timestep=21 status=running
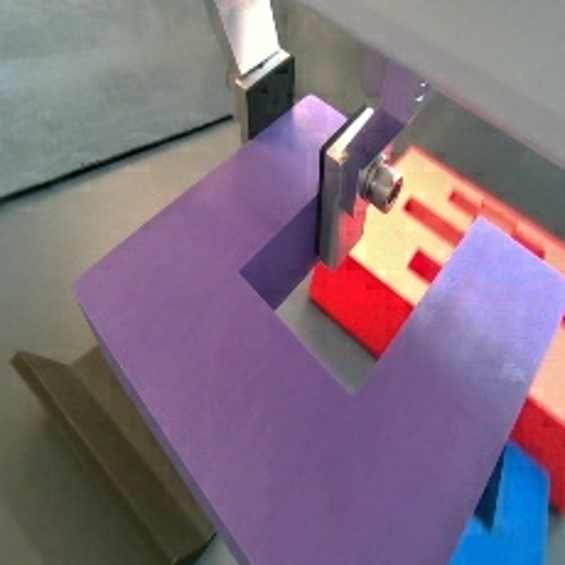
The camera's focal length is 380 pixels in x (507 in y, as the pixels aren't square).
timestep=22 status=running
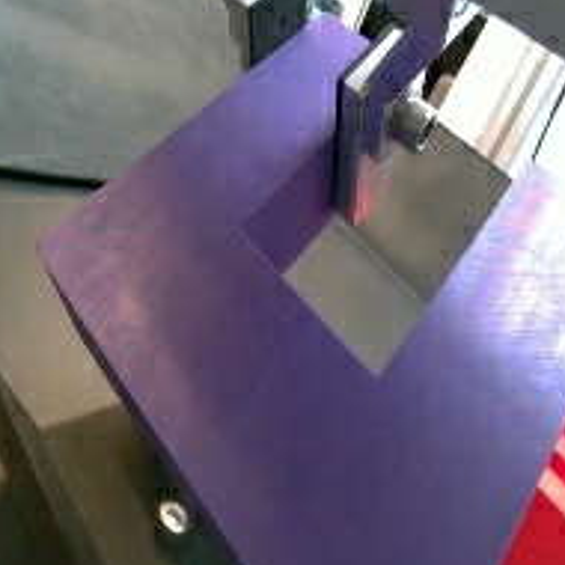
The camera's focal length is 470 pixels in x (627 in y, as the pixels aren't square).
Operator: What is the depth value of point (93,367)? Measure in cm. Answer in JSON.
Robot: {"result_cm": 21.1}
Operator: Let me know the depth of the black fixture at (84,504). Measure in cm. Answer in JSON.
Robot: {"result_cm": 15.8}
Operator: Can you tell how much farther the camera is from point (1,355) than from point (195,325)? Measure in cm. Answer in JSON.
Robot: {"result_cm": 5.6}
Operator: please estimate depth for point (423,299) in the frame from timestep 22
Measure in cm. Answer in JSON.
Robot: {"result_cm": 55.6}
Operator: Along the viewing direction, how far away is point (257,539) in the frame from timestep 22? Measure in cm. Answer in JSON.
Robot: {"result_cm": 10.9}
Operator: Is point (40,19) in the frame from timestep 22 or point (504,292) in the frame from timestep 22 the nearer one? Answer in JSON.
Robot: {"result": "point (504,292) in the frame from timestep 22"}
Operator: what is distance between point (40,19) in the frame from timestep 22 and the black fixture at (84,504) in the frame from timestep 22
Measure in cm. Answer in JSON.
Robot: {"result_cm": 24.6}
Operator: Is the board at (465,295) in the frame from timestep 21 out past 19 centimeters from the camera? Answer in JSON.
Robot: {"result": false}
